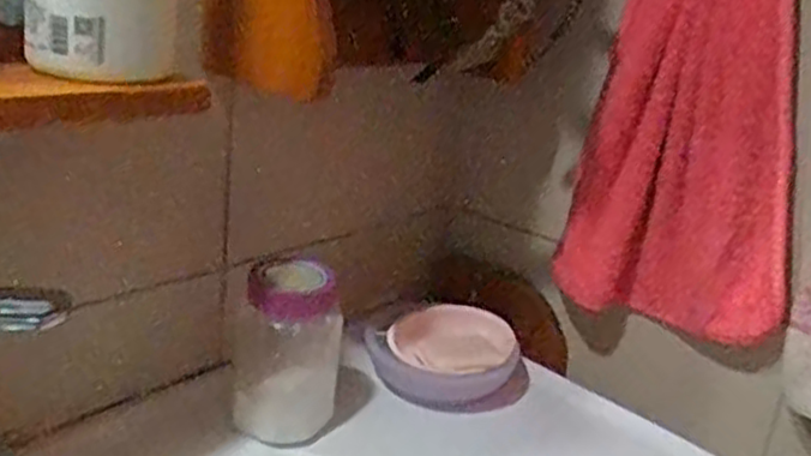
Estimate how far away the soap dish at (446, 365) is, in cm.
72.3
